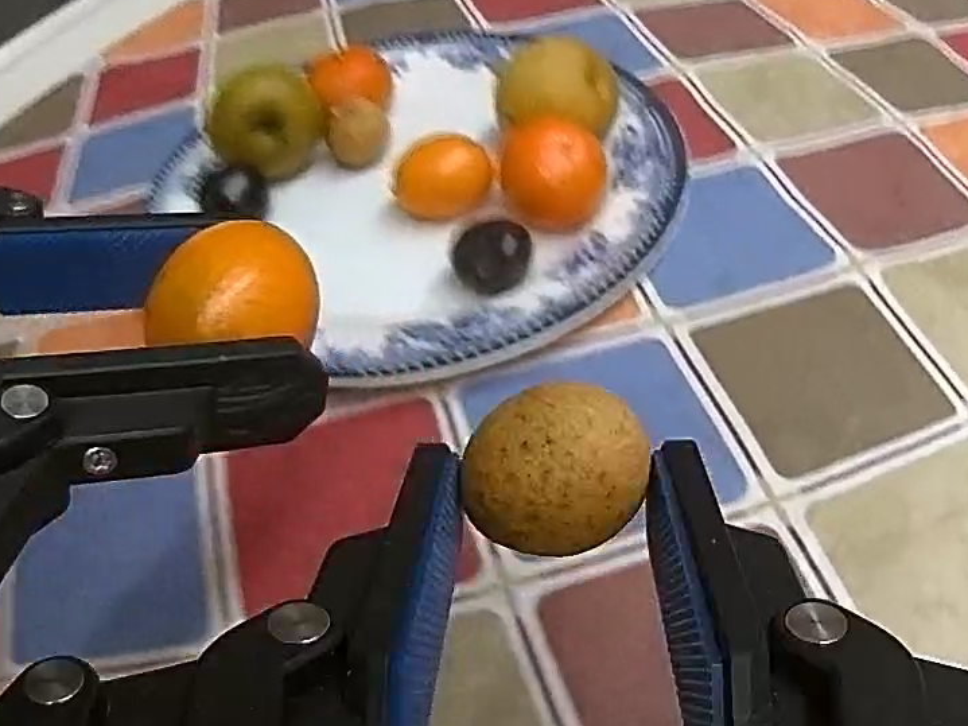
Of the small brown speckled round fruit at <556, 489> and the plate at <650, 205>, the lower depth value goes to the small brown speckled round fruit.
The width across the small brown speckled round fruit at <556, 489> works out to 1.1in.
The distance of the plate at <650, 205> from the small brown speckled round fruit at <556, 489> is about 7.5in.
